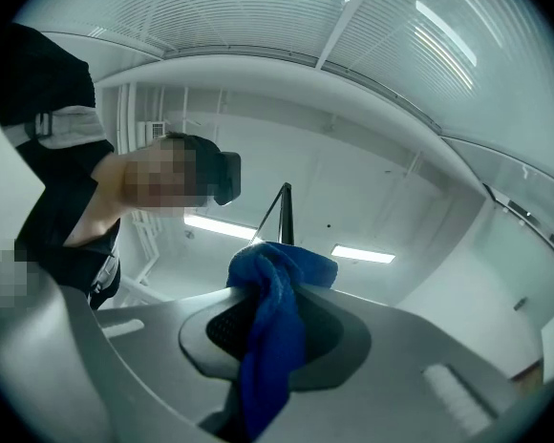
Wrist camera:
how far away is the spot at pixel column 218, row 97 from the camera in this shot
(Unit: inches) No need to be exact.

50 in

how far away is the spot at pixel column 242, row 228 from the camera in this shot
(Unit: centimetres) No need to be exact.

159 cm

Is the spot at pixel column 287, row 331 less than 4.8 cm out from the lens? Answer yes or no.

no

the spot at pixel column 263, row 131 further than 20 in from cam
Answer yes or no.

yes

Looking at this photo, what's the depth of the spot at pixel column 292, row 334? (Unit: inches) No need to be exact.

3 in

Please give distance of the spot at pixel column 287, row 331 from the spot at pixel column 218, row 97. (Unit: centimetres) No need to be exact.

202 cm

